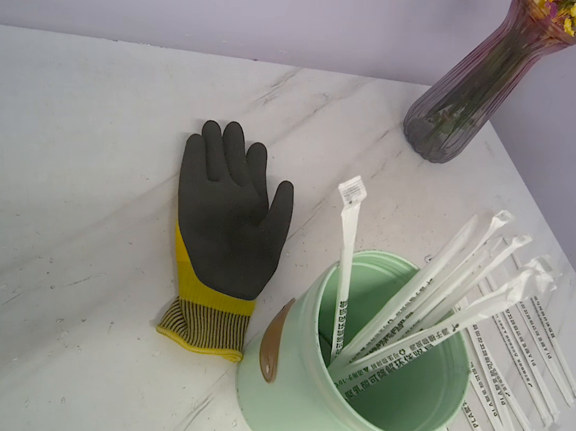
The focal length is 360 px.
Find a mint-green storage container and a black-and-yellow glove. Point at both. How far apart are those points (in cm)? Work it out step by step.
Mint-green storage container: at (295, 409), depth ≈ 22.1 cm
Black-and-yellow glove: at (232, 232), depth ≈ 34.8 cm
Difference in the image plane ≈ 12.9 cm
Depth difference = 34.8 - 22.1 = 12.7 cm
Total distance = sqrt(difference in the image plane^2 + depth difference^2) = sqrt(12.9^2 + 12.7^2) = 18.1 cm
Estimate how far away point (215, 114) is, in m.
0.42
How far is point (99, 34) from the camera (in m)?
0.41
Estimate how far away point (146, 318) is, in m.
0.30
